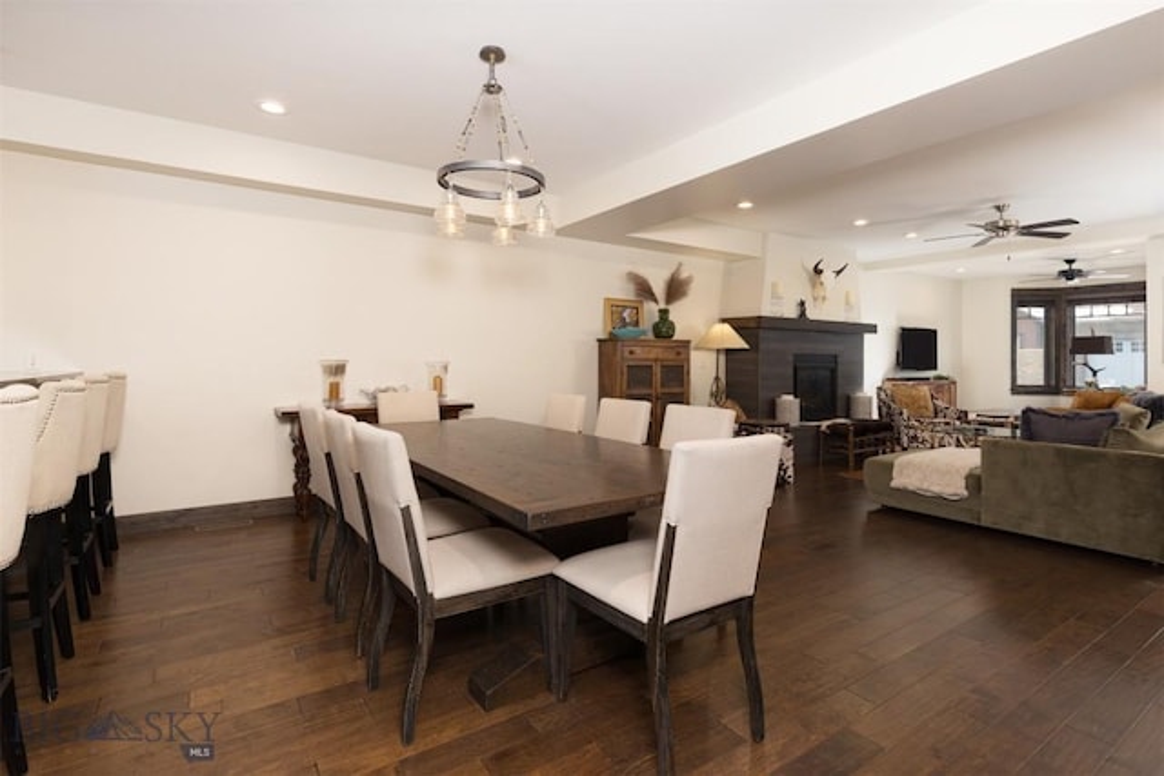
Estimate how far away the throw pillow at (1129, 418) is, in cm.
400.8
